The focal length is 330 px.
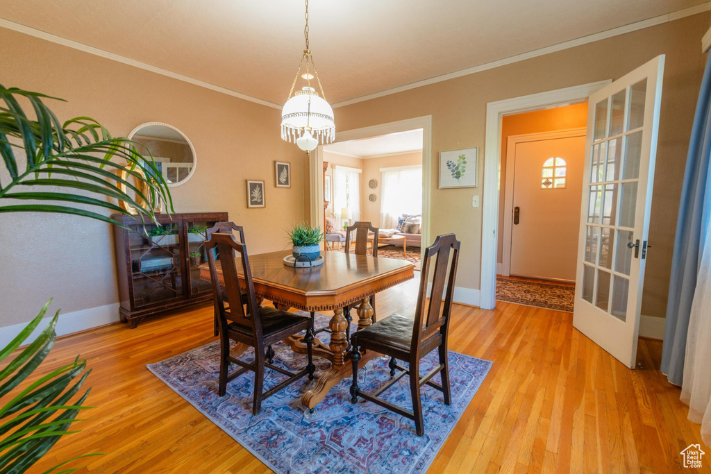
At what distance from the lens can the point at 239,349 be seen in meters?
2.27

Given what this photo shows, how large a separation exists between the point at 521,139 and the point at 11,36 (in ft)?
17.5

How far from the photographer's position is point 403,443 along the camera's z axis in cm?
157

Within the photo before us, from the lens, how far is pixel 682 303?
1.96 m

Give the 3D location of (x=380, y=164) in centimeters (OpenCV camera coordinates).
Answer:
(70, -205, 927)

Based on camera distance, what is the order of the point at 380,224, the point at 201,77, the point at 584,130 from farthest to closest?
the point at 380,224 → the point at 584,130 → the point at 201,77

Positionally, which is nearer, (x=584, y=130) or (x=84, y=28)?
(x=84, y=28)

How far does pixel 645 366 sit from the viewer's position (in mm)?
2219

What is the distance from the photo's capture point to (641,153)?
2180 mm

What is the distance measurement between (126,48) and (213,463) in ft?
10.6

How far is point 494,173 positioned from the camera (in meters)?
3.23

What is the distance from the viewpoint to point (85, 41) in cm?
269

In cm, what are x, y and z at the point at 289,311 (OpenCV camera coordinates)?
(-68, 77, 339)

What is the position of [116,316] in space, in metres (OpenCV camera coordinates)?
(-2.26, 0.75, 3.09)

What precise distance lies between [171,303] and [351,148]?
5948 mm

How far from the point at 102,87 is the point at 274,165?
1893mm

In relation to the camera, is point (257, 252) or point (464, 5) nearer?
point (464, 5)

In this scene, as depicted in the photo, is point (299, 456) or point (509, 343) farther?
point (509, 343)

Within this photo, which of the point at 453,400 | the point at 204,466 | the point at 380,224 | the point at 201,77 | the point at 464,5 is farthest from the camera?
the point at 380,224

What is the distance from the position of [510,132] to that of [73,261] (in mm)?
5253

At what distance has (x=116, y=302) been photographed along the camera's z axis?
3.10m

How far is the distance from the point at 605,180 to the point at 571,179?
1.93 m

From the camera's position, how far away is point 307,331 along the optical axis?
210 centimetres
